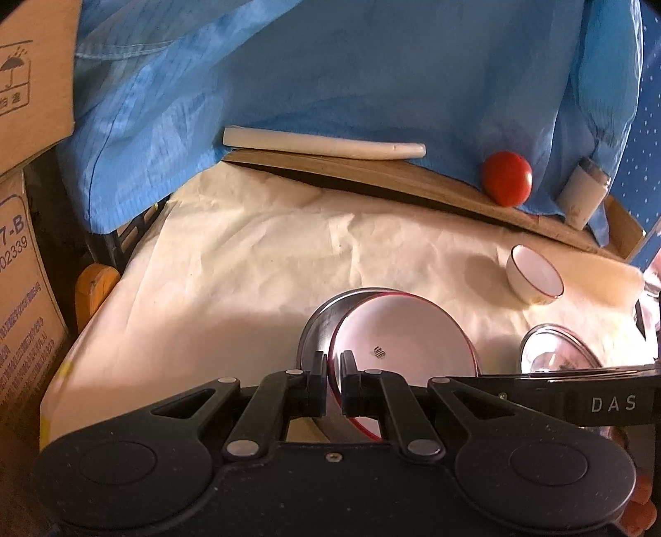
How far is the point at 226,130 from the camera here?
262mm

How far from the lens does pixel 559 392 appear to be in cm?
13.5

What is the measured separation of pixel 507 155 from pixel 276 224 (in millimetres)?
287

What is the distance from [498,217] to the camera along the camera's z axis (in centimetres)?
33.9

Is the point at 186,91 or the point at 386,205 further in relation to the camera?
the point at 386,205

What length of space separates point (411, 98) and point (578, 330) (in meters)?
0.364

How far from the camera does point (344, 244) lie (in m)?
0.317

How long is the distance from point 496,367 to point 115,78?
34.7 centimetres

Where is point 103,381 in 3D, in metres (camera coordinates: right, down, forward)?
(-0.136, 0.057, 0.138)

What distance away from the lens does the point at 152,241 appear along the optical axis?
222mm

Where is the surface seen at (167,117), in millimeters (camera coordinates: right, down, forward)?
(-132, -132, 193)

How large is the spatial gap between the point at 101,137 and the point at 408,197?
319 millimetres

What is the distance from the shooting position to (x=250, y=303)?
238 mm

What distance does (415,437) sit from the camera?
6.1cm

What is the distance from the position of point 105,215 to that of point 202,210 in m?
0.128

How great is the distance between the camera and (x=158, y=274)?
0.209 m

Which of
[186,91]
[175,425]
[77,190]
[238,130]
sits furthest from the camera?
[238,130]

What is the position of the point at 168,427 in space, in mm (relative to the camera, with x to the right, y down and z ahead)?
(-40, 35, 62)

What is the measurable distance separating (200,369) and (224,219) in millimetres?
169

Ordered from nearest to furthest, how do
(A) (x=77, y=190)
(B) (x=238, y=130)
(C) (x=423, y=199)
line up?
(A) (x=77, y=190), (B) (x=238, y=130), (C) (x=423, y=199)

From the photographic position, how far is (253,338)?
21.5cm

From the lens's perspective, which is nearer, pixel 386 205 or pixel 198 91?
pixel 198 91

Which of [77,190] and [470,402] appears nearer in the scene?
[470,402]
